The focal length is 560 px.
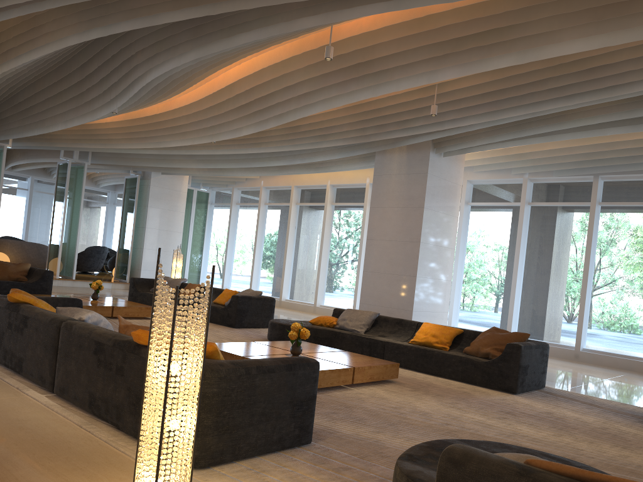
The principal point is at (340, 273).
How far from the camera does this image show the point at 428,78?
6566mm

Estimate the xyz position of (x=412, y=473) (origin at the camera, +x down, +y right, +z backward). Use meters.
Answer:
(0.89, 0.32, -2.46)

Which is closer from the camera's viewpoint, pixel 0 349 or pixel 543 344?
pixel 0 349

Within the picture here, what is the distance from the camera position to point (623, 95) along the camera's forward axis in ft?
20.9

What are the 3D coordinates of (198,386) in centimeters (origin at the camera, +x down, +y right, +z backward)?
(50, -63, -245)

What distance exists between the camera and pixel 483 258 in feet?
39.6

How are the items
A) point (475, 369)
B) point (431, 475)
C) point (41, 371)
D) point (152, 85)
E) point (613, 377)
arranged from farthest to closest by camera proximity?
point (613, 377), point (152, 85), point (475, 369), point (41, 371), point (431, 475)

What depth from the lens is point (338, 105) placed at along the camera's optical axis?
7845 millimetres

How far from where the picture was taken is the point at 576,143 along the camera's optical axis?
9.78 m

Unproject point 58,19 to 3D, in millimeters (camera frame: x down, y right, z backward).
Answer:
(-2976, -3312, -6538)

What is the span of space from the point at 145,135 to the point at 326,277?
19.0 feet

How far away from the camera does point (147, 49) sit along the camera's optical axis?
23.7 ft

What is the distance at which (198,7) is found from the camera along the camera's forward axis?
17.8ft

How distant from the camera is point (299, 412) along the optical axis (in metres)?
3.55

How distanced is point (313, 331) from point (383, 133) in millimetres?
3636

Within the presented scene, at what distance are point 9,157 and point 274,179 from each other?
9.15 metres

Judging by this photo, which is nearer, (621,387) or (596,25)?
(596,25)

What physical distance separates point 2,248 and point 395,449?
1659 cm

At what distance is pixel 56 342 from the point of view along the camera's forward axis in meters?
4.25

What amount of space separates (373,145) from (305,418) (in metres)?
7.61

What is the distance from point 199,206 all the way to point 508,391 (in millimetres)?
14045

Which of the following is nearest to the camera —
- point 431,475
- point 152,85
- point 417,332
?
point 431,475

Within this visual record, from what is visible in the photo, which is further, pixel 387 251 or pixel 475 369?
pixel 387 251
